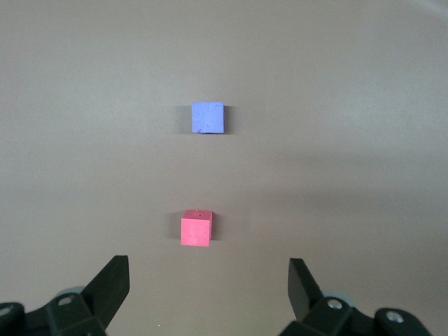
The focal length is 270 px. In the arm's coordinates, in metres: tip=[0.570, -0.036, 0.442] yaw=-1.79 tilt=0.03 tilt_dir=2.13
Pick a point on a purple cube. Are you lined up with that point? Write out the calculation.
Purple cube: pixel (209, 117)
Where the gripper would land: (226, 176)
Gap right in the image ≈ -0.028 m
Gap up in the image ≈ 0.127 m
Image right, in the arm's axes = (cos(yaw), sin(yaw)) = (cos(-1.79), sin(-1.79)) = (-0.217, -0.976)
Image up, in the arm's axes = (-sin(yaw), cos(yaw)) = (0.976, -0.217)
Move = gap right * image right + gap up * image up = -0.028 * (-0.217, -0.976) + 0.127 * (0.976, -0.217) = (0.130, 0.000) m
New position = tip + move = (0.570, -0.036) + (0.130, 0.000) = (0.700, -0.036) m
Length of the move = sqrt(0.130^2 + 0.000^2) = 0.130 m
Lined up (within 0.02 m)? 0.130 >= 0.02, so no
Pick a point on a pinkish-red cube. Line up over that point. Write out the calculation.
Pinkish-red cube: pixel (197, 228)
Where the gripper would land: (226, 176)
Gap right in the image ≈ -0.062 m
Gap up in the image ≈ -0.101 m
Image right, in the arm's axes = (cos(yaw), sin(yaw)) = (cos(-1.79), sin(-1.79)) = (-0.217, -0.976)
Image up, in the arm's axes = (-sin(yaw), cos(yaw)) = (0.976, -0.217)
Move = gap right * image right + gap up * image up = -0.062 * (-0.217, -0.976) + (-0.101) * (0.976, -0.217) = (-0.085, 0.082) m
New position = tip + move = (0.570, -0.036) + (-0.085, 0.082) = (0.485, 0.046) m
Length of the move = sqrt((-0.085)^2 + 0.082^2) = 0.118 m
Lined up before moving (within 0.02 m)? 0.118 >= 0.02, so no
